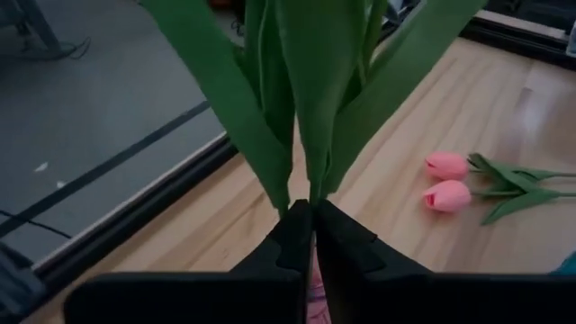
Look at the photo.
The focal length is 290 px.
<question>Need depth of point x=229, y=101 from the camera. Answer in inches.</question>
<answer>3.7 in</answer>
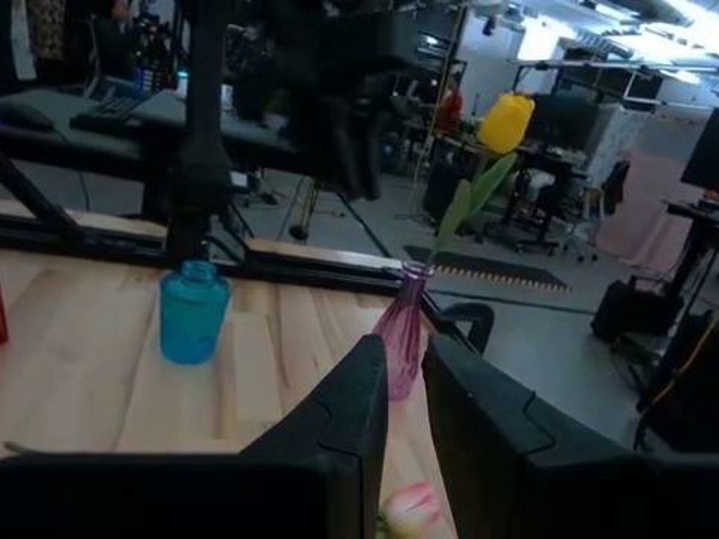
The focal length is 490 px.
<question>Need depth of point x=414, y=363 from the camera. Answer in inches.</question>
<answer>20.7 in</answer>
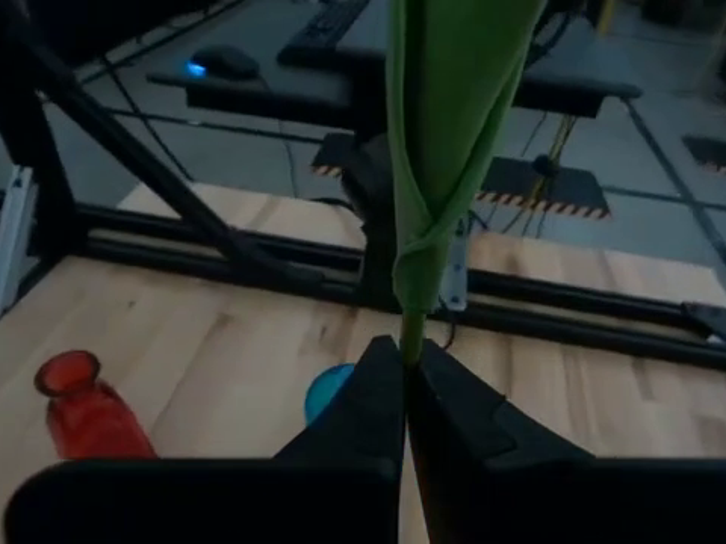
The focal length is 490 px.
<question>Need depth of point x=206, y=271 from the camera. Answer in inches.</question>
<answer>20.6 in</answer>
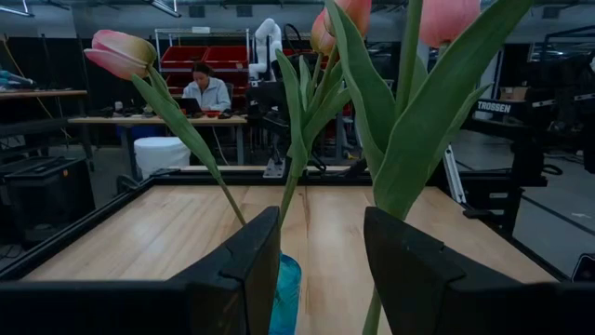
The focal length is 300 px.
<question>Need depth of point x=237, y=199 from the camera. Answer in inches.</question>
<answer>27.1 in</answer>
